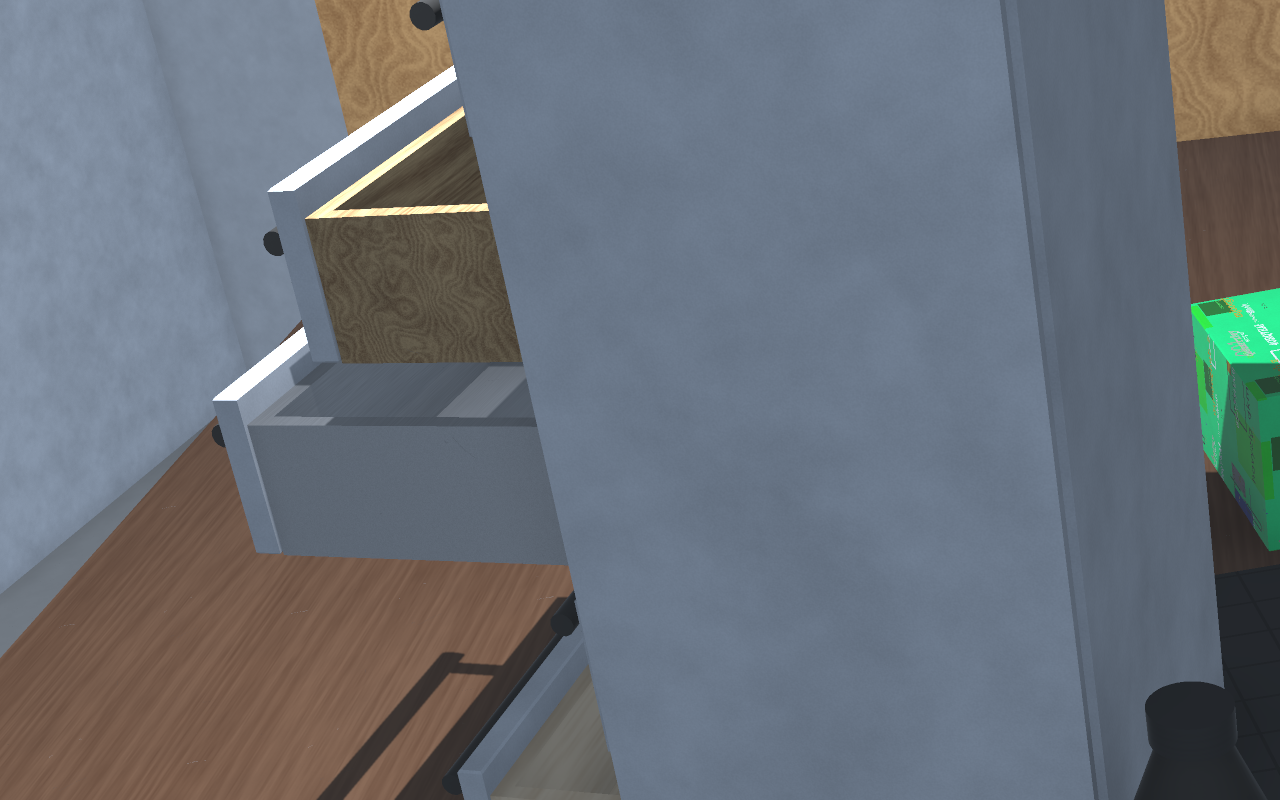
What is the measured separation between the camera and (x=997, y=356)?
0.69 metres

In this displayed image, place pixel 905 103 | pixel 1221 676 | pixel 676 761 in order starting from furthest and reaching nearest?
pixel 1221 676, pixel 676 761, pixel 905 103

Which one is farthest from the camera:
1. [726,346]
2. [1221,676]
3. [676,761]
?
[1221,676]

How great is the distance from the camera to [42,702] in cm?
120.6

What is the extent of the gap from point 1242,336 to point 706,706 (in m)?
0.48

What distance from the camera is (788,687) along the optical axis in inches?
30.97

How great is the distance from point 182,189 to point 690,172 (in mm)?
3500

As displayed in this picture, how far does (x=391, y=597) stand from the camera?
1.25m

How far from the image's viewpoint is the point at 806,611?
0.77 meters

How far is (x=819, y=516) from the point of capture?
2.454ft

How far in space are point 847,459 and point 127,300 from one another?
3.35m

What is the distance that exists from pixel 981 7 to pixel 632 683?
30.5 centimetres

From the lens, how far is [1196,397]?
0.92 m

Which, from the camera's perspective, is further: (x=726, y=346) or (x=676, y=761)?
(x=676, y=761)

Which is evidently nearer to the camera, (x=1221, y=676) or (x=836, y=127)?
(x=836, y=127)

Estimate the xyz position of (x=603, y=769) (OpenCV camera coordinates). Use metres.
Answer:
(-0.017, 0.171, 0.980)

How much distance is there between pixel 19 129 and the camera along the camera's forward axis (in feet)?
11.98

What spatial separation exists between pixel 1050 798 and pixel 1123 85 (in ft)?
0.86

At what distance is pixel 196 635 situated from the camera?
1247mm

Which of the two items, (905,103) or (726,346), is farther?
(726,346)

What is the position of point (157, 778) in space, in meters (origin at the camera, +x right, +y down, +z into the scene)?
(-0.253, 0.198, 1.107)

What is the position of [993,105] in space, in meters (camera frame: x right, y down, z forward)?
(0.110, -0.091, 0.656)

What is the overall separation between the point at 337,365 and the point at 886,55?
13.09 inches
